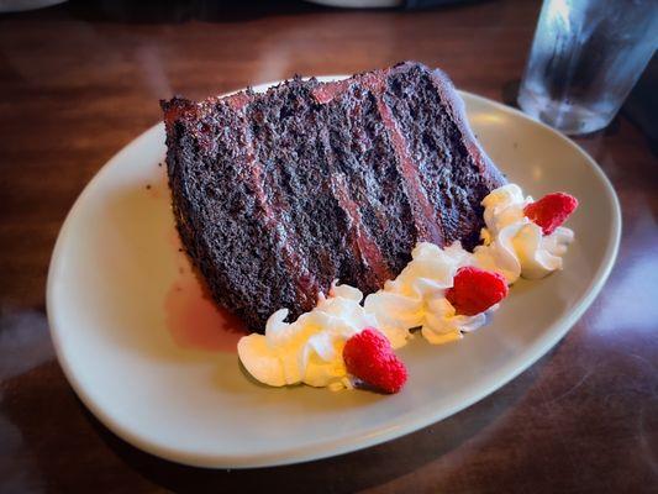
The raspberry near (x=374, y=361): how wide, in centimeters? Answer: 1.8
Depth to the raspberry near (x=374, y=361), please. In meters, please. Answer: 0.287
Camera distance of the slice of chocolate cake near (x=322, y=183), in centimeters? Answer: 34.2
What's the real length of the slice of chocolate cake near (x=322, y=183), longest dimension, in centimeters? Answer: 14.7
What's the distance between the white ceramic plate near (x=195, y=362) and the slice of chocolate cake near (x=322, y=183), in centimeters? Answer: 10.2
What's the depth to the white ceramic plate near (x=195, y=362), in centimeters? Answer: 30.8
